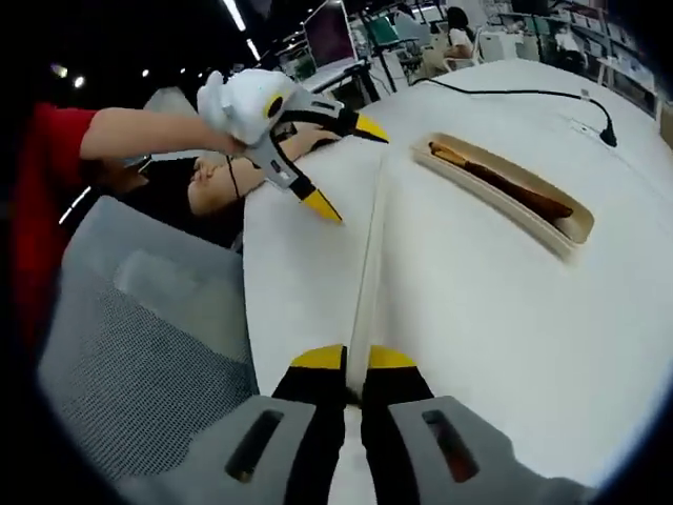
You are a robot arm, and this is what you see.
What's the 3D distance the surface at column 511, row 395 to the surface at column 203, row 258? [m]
0.397
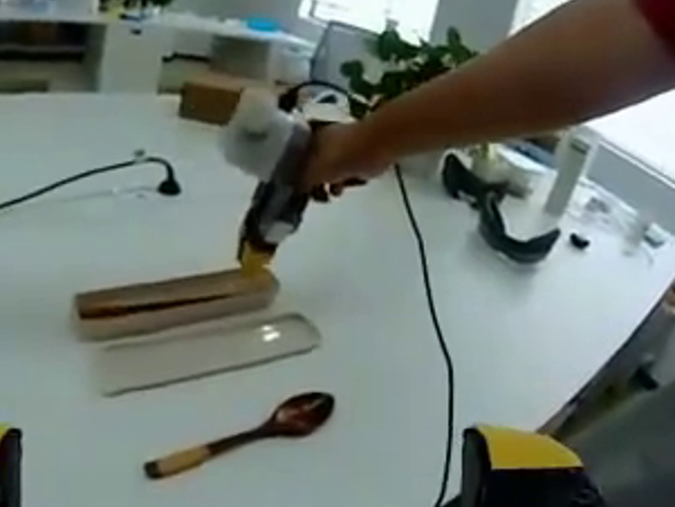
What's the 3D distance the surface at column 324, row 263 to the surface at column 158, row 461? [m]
0.393
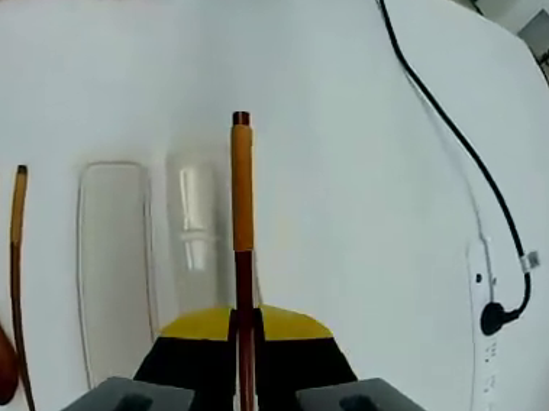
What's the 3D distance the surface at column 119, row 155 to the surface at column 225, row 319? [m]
0.165
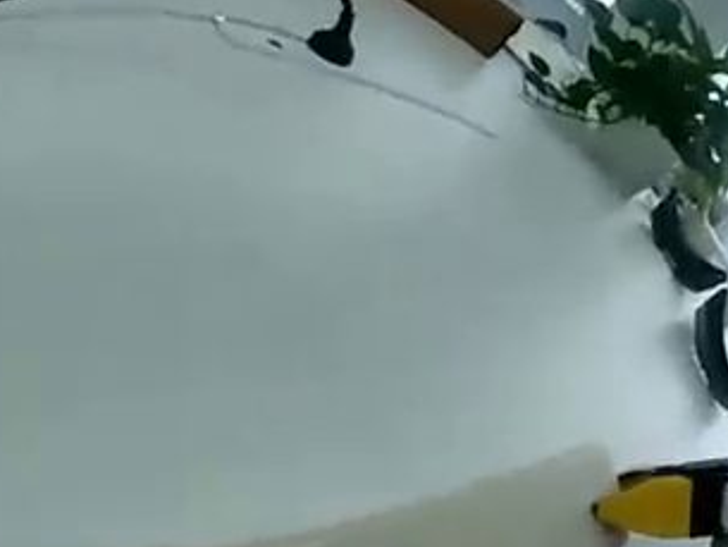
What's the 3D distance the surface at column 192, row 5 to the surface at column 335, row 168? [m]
0.188
